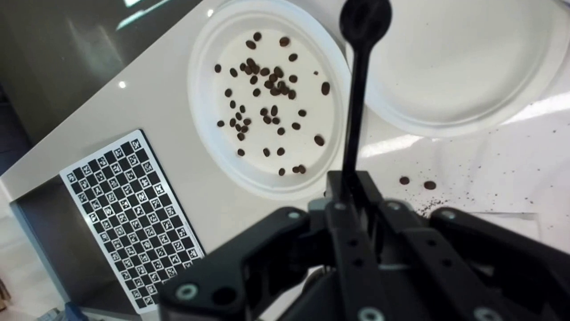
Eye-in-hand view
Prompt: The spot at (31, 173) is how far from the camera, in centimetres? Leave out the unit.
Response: 82.1

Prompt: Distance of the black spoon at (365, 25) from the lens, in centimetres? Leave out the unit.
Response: 13.2

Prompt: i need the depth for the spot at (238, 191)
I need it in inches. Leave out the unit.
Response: 17.5

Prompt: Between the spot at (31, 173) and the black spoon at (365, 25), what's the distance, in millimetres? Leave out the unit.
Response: 968

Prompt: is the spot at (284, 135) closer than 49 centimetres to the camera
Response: yes

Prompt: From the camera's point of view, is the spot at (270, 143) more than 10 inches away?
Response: yes

